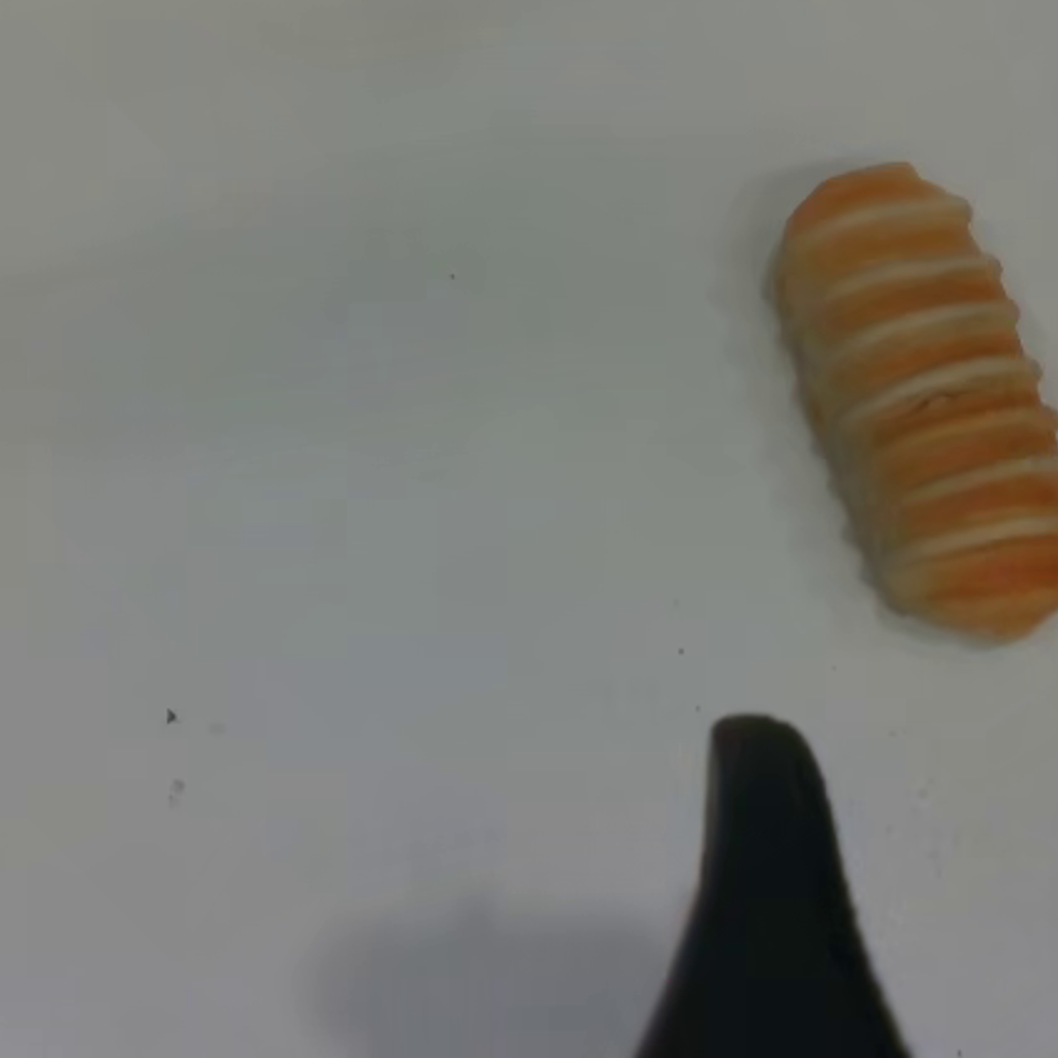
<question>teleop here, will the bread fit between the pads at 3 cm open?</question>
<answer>No.</answer>
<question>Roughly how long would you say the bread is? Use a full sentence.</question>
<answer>The object referred to as the bread is roughly 13.6 cm long.</answer>
